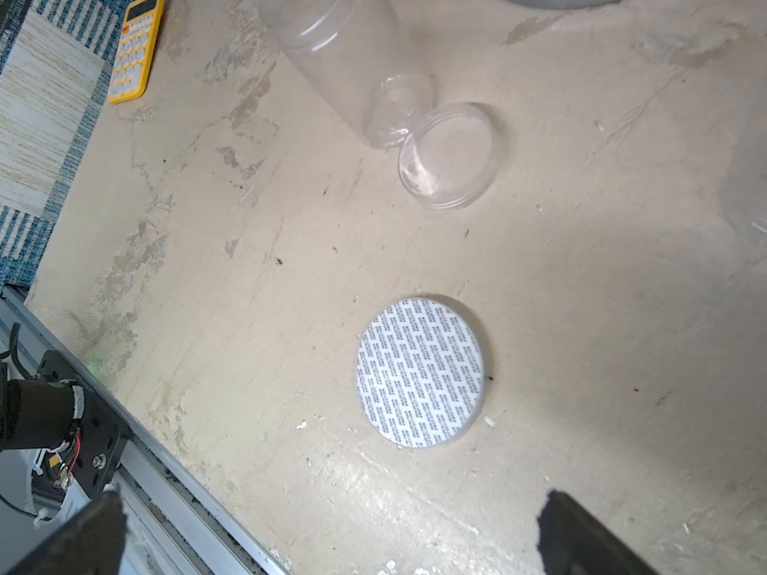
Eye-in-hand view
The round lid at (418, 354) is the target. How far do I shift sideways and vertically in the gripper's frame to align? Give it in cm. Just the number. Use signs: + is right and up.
+5.0, -6.7
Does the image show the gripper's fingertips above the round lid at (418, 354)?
no
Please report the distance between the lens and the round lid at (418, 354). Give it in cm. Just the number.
26.2
